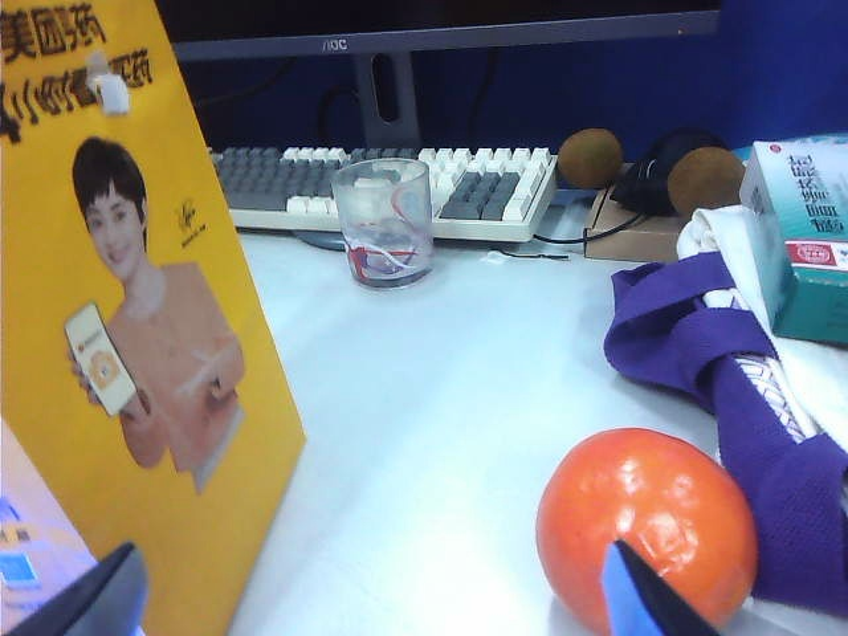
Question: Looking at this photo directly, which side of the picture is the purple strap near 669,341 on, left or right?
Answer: right

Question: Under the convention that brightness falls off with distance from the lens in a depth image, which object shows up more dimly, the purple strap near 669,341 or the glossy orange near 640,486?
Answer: the purple strap

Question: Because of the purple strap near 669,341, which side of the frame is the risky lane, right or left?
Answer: right

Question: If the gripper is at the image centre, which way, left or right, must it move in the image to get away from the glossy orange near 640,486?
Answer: left

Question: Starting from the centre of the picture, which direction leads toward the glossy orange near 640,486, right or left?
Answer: right

